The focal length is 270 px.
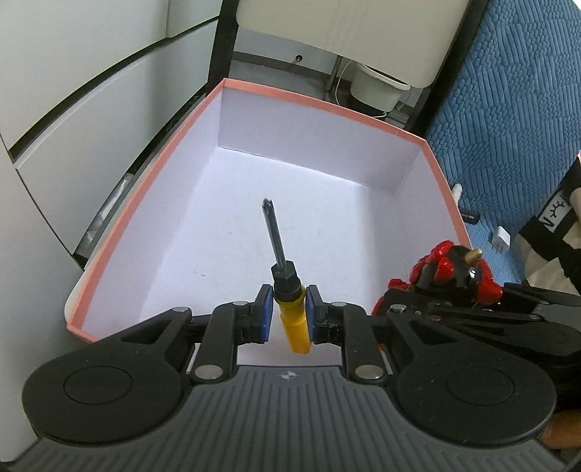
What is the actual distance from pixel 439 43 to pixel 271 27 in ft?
0.786

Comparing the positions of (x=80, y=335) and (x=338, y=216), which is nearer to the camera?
(x=80, y=335)

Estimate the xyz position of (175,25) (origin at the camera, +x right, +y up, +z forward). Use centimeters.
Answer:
(-21.9, 39.1, 38.2)

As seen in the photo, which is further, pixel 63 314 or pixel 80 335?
pixel 63 314

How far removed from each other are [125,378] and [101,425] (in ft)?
0.054

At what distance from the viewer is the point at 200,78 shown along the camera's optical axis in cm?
62.8

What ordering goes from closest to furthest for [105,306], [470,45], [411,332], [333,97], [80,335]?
[411,332]
[80,335]
[105,306]
[470,45]
[333,97]

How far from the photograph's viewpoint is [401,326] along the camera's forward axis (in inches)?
3.23

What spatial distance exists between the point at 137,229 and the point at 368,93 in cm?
146.7

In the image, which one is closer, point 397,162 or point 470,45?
point 470,45

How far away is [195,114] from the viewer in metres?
0.263

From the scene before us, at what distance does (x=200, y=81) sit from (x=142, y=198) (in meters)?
0.602

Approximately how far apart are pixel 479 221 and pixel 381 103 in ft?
3.648

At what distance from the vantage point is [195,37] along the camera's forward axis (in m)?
0.493

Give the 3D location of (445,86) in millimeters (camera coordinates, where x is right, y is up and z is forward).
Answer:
(228, 207, 307)

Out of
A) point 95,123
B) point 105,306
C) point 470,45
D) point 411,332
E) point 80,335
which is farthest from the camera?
point 95,123

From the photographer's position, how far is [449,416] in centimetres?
3.9

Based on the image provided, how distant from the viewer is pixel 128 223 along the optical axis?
0.578ft

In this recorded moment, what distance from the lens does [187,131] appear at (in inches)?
10.06

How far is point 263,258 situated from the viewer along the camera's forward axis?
0.316m

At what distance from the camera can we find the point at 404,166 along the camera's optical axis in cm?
39.4

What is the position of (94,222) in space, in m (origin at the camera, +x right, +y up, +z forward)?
(-0.344, 0.011, 0.391)

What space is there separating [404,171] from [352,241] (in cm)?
15.1
